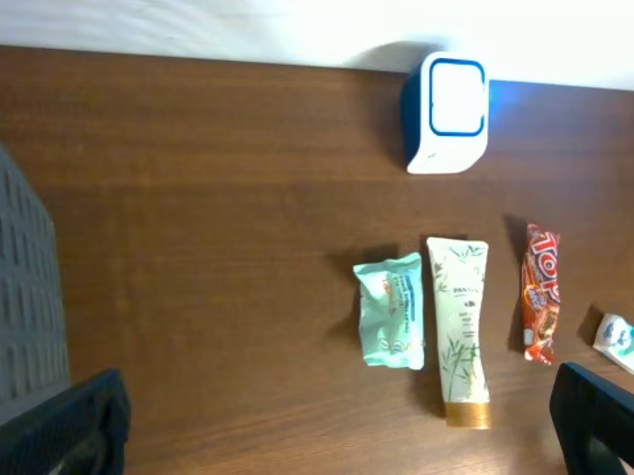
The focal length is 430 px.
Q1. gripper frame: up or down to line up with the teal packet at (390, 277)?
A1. down

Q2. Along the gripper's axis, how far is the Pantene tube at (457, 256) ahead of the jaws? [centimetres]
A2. ~38.1 cm

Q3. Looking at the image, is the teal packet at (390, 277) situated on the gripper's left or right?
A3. right

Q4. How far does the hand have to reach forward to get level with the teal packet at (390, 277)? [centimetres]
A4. ~32.7 cm

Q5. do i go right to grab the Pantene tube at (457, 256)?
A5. yep

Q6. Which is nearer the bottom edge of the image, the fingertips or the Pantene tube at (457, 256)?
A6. the fingertips

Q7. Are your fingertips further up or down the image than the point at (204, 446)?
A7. up

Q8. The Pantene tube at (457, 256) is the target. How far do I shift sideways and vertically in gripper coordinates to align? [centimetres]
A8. right: 13.6 cm, down: 17.3 cm

